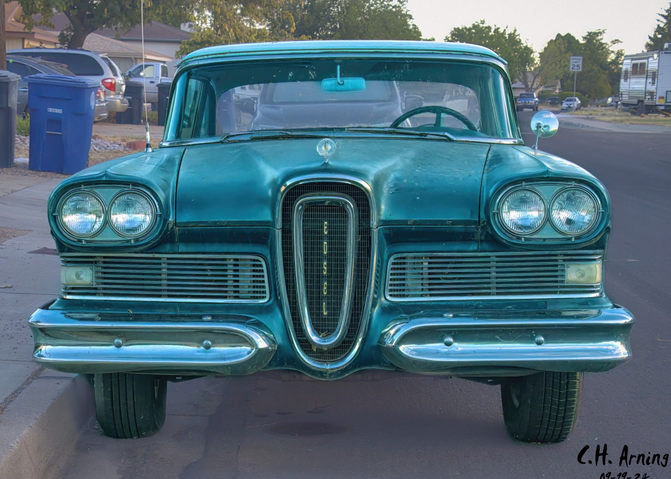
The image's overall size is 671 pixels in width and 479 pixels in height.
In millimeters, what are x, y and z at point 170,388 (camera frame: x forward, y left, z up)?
(4329, 870, -789)

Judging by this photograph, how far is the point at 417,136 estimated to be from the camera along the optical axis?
3707 mm

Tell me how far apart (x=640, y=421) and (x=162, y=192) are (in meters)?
2.42

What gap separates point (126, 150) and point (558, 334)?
1285 cm

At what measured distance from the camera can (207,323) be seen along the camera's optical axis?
2.95m

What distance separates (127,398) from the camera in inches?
133

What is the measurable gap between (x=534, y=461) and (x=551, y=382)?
38 cm

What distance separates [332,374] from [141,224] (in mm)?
903

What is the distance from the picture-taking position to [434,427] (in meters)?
3.77

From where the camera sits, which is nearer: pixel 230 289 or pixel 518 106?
pixel 230 289

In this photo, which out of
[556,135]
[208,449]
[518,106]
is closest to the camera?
[208,449]

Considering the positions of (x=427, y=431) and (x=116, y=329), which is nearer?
(x=116, y=329)

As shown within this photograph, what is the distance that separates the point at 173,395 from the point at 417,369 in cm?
172

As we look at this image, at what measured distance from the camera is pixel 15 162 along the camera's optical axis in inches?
478

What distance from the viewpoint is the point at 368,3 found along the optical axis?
5559 centimetres

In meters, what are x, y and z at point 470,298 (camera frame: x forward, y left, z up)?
(3.05, -0.50, -0.22)

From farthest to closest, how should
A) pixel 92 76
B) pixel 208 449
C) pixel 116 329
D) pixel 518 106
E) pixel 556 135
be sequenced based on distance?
pixel 556 135 > pixel 92 76 > pixel 518 106 > pixel 208 449 > pixel 116 329

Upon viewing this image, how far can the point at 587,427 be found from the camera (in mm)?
3736

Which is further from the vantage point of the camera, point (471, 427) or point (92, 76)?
point (92, 76)

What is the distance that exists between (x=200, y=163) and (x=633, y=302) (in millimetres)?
3796

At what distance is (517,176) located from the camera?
301 cm

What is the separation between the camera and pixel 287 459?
342cm

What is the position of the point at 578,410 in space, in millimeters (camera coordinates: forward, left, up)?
(3549, -1054, -740)
